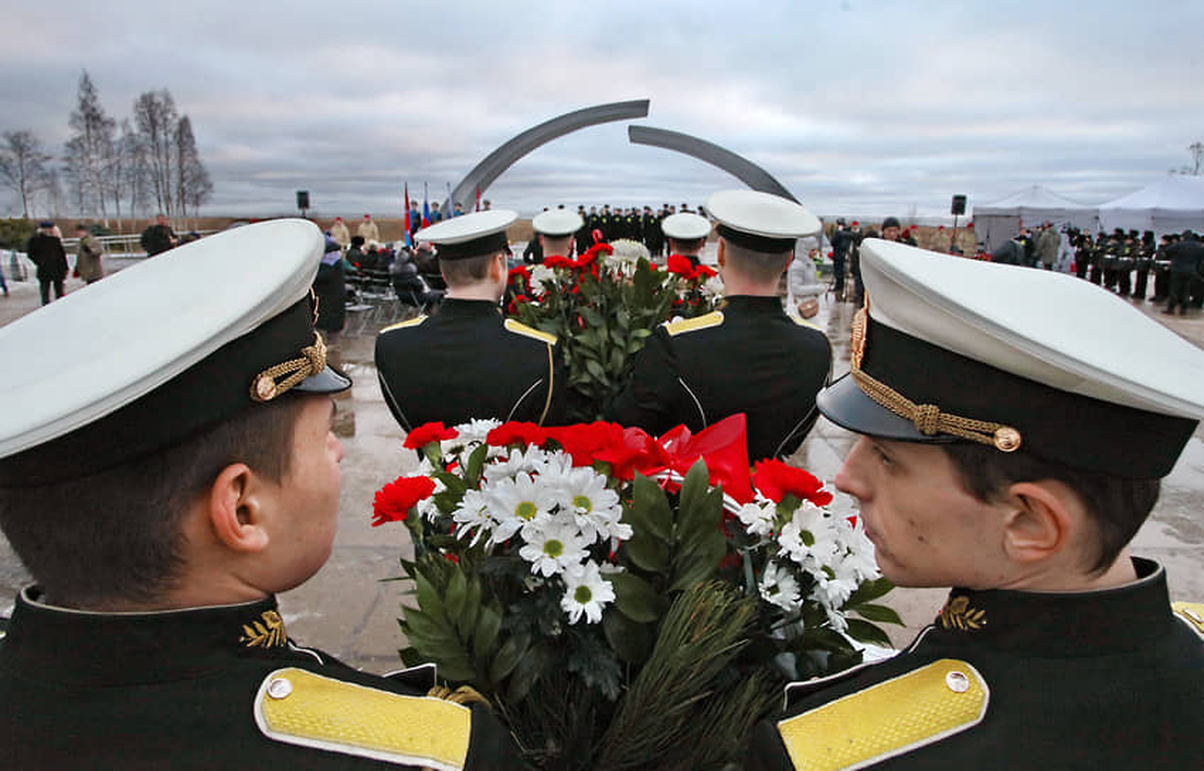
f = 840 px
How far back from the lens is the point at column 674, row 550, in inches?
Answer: The z-distance from the camera to the point at column 674, row 550 is 33.5 in.
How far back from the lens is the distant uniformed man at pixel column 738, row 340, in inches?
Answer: The z-distance from the camera to the distant uniformed man at pixel column 738, row 340 is 69.7 in.
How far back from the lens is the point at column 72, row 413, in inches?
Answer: The z-distance from the camera to the point at column 72, row 413 is 25.9 in.
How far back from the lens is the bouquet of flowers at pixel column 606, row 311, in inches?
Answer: The z-distance from the camera to the bouquet of flowers at pixel column 606, row 311 is 85.1 in.
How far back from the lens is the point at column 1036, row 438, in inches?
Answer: The z-distance from the camera to the point at column 1036, row 438 is 28.8 in.
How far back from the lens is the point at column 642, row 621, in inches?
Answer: The z-distance from the camera to the point at column 642, row 621 is 31.8 in.
